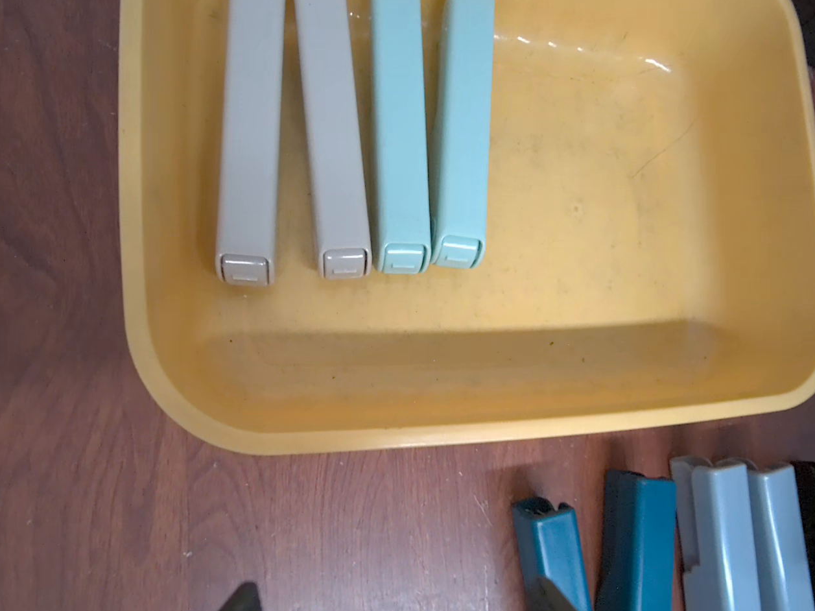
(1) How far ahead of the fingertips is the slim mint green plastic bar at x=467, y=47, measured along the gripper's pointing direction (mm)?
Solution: 217
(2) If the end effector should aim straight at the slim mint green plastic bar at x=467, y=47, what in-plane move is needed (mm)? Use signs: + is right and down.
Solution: +36, -114
